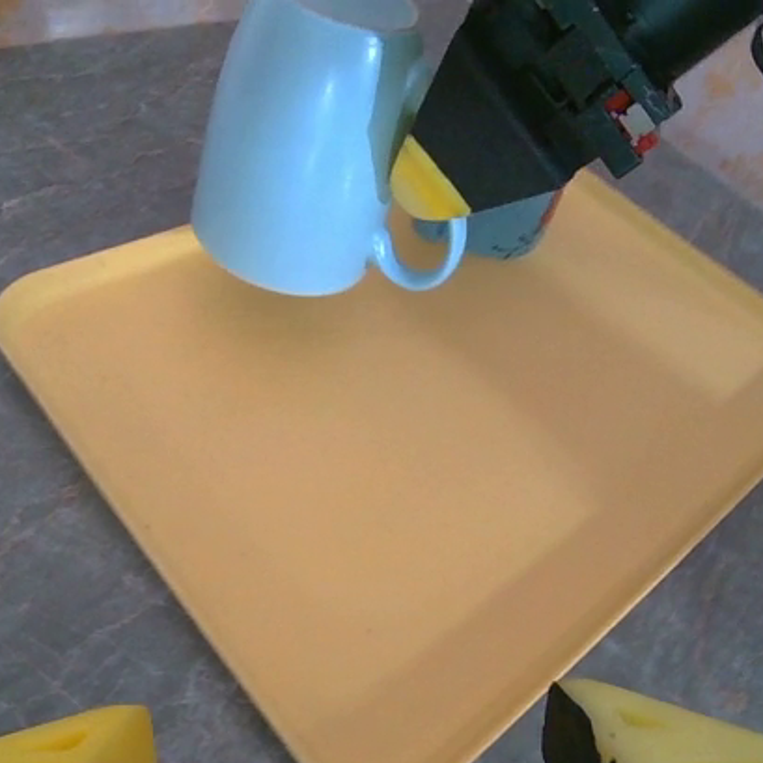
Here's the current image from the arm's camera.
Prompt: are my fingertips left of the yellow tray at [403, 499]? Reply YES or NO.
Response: YES

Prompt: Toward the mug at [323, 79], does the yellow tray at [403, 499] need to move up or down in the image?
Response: up

